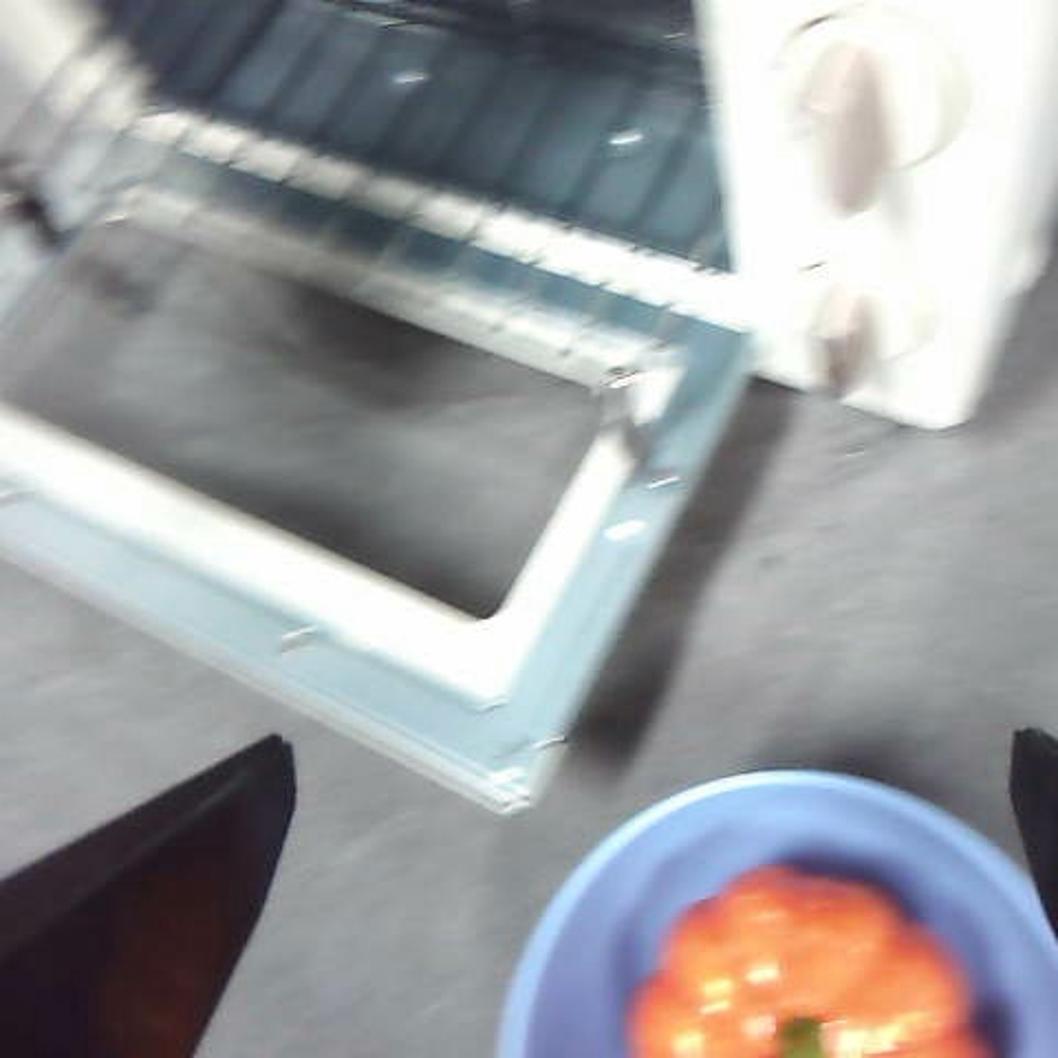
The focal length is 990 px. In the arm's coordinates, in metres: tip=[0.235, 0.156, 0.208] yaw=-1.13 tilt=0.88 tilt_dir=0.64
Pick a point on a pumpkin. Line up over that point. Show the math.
Pumpkin: at (799, 984)
Spot straight below the gripper: (774, 901)
Offset right in the picture ~ 0.005 m
Offset up in the picture ~ -0.018 m
Picture right, in the arm's axes = (cos(yaw), sin(yaw)) = (cos(-1.13), sin(-1.13)) = (0.427, -0.904)
Picture up, in the arm's axes = (-sin(yaw), cos(yaw)) = (0.904, 0.427)
Move = offset right * picture right + offset up * picture up = 0.005 * (0.427, -0.904) + (-0.018) * (0.904, 0.427) = (-0.014, -0.012) m
Target = tip + move = (0.235, 0.156) + (-0.014, -0.012) = (0.221, 0.144) m
Distance to move = sqrt((-0.014)**2 + (-0.012)**2) = 0.018 m
Lined up already (within 0.02 m)? 0.018 < 0.02, so yes
